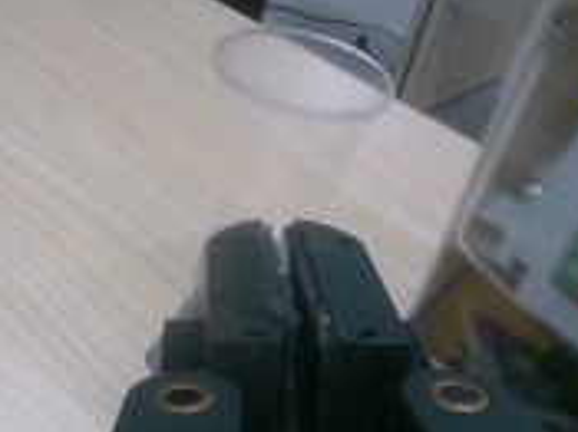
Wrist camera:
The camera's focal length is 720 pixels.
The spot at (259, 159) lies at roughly 11.0 in from the camera.
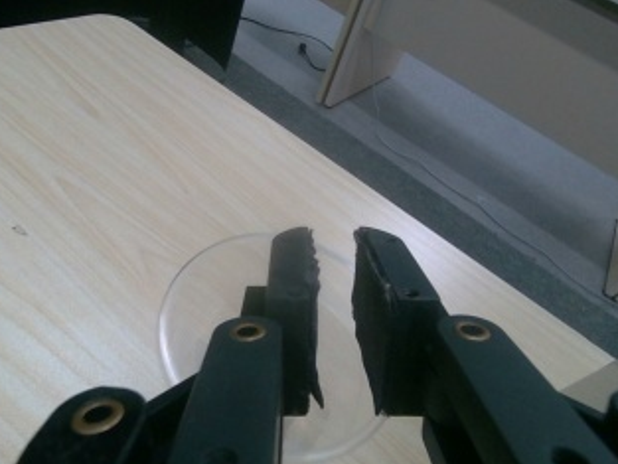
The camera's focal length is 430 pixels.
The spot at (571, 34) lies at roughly 43.2 in from the camera.
